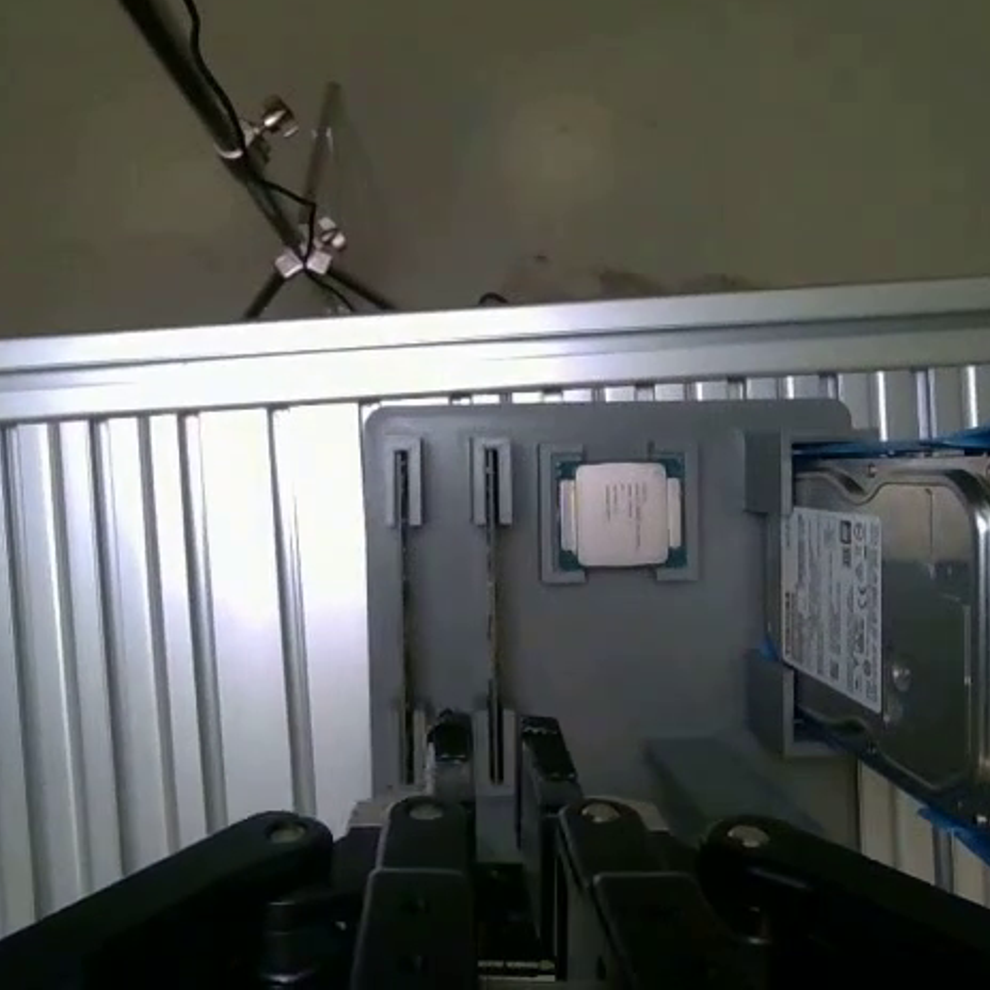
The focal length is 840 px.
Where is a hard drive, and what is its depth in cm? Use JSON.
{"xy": [933, 668], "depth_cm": 23.1}
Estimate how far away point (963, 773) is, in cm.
21.9
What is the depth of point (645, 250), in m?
1.199
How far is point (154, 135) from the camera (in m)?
1.206
